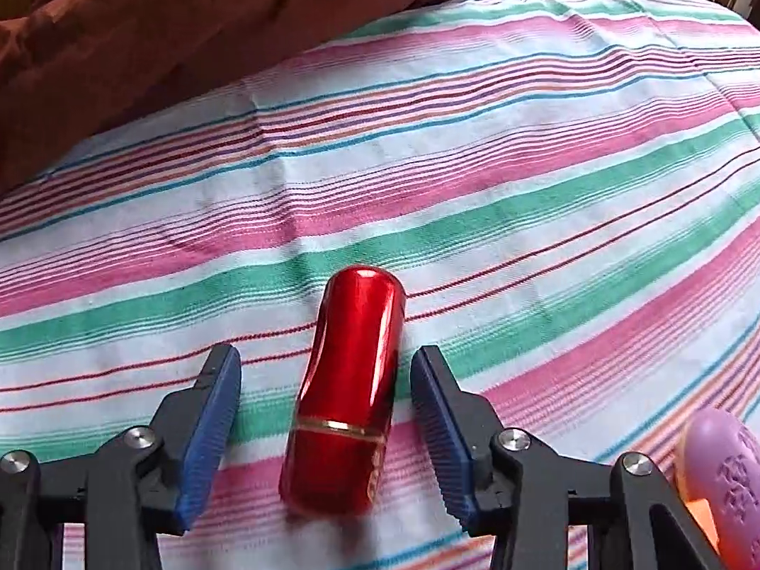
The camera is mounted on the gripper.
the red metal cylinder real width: 2.4 centimetres
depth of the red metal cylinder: 10.3 centimetres
